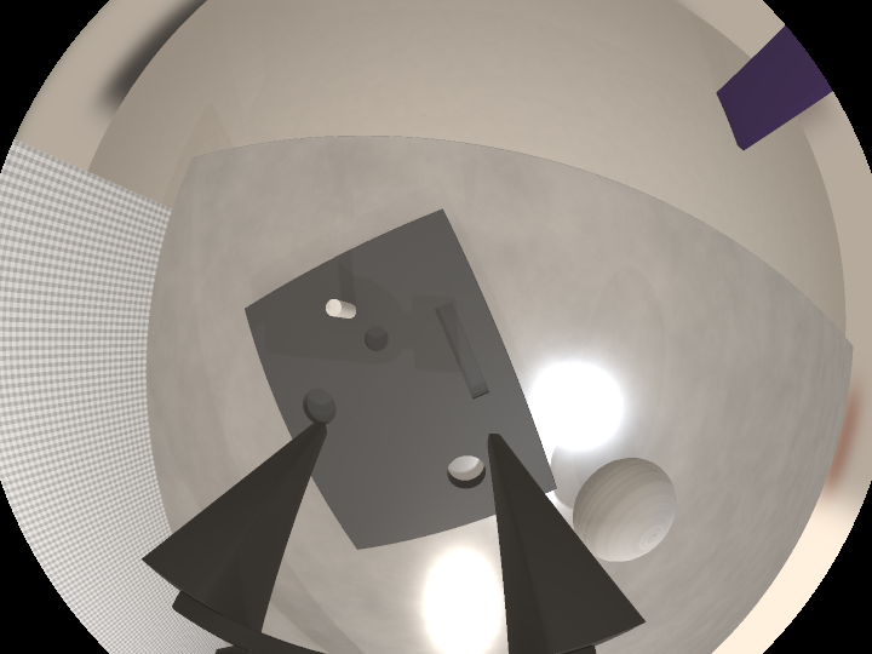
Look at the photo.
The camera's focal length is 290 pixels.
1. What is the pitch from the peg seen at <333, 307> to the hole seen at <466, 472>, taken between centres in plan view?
109 mm.
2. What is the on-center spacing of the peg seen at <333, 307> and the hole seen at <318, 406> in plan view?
57 mm.
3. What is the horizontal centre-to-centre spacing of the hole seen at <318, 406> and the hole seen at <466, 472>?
90 mm.
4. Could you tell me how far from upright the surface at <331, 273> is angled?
90°.
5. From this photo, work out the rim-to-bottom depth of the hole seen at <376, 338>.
3 mm.
